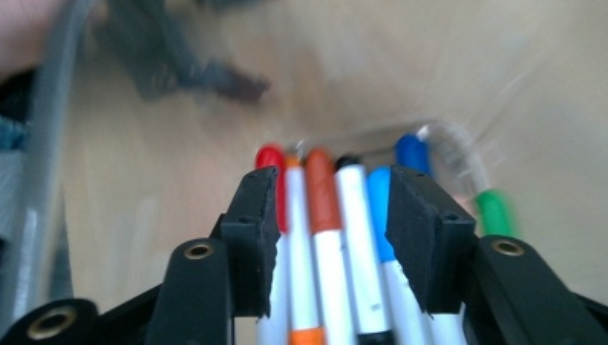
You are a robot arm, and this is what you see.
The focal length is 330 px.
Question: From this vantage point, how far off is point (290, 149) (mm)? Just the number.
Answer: 207

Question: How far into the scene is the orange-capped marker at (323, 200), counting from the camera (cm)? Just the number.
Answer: 17.1

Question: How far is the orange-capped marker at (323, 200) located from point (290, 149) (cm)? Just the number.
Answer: 5.0

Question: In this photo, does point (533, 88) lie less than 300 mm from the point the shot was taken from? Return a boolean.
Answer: True

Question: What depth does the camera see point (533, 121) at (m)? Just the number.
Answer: 0.186

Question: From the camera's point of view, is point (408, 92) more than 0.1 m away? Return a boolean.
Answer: True

